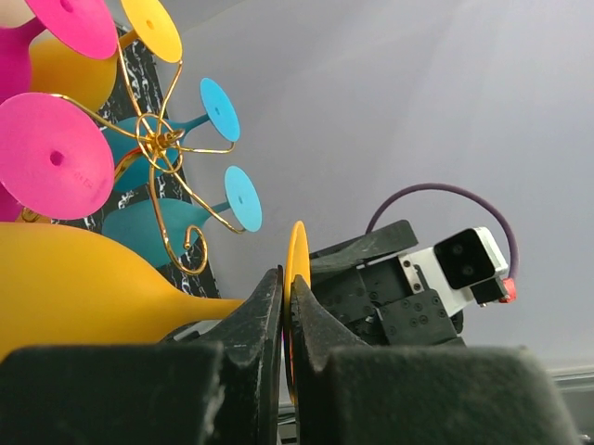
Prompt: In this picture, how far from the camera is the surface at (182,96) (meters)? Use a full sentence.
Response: The picture puts the surface at (182,96) at a depth of 0.975 metres.

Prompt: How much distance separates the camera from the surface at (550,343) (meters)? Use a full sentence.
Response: In this image, the depth of the surface at (550,343) is roughly 0.751 metres.

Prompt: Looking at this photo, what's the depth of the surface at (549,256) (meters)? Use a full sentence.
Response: The surface at (549,256) lies at roughly 0.723 metres from the camera.

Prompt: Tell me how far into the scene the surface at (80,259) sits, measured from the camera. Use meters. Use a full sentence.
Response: From the lens, the surface at (80,259) is about 0.152 metres away.

